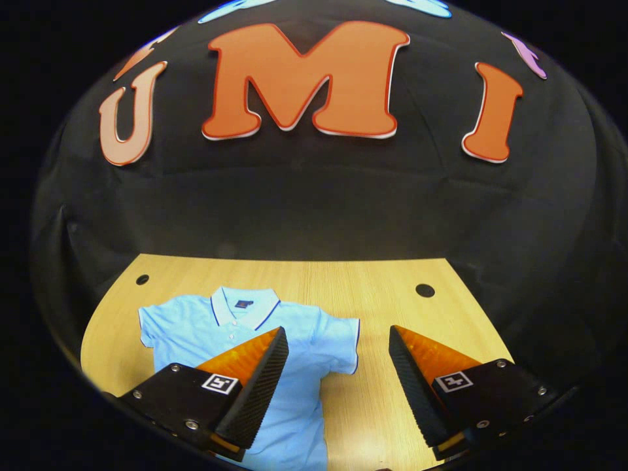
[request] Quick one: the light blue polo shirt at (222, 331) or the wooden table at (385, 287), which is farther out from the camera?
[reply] the wooden table
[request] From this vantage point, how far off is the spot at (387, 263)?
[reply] 54.5 centimeters
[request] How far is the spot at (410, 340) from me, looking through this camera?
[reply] 10.8 centimeters
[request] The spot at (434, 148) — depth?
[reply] 32.5 centimeters
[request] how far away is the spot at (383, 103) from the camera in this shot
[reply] 27.8 centimeters
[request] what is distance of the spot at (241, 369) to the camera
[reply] 8.4 centimeters
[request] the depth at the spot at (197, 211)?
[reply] 45.6 centimeters
